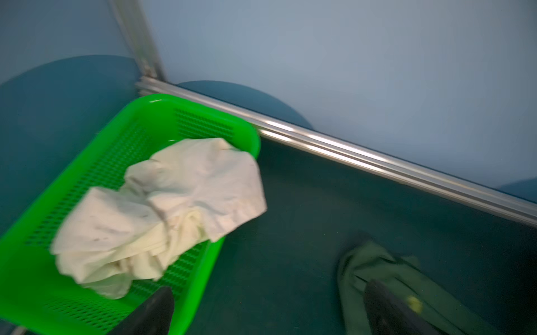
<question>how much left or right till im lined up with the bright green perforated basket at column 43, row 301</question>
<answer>280 millimetres left</answer>
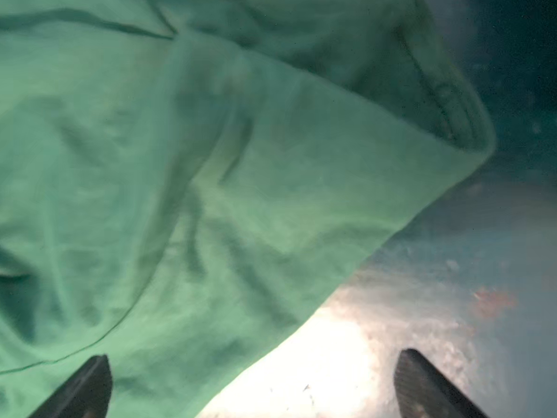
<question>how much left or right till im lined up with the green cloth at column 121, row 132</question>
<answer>51 millimetres left</answer>
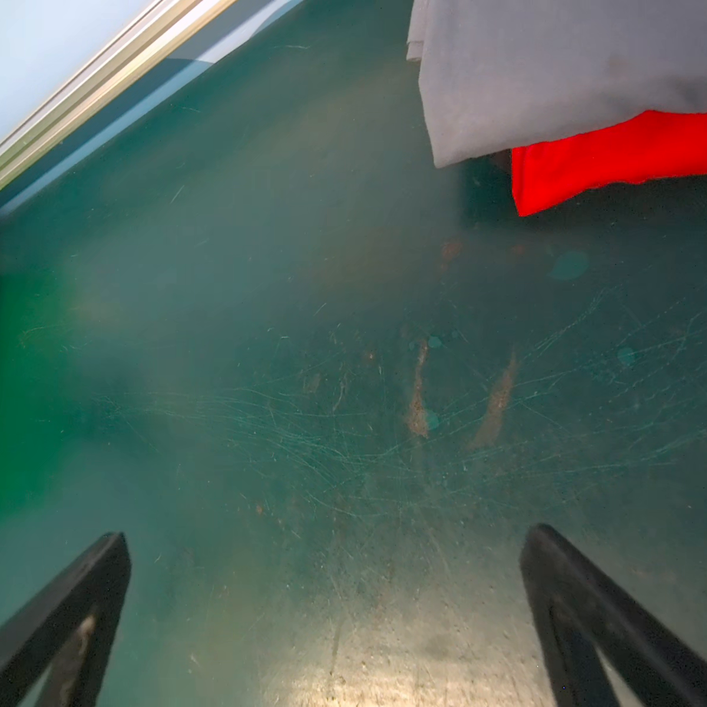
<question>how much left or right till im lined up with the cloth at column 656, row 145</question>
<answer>164 millimetres right</answer>
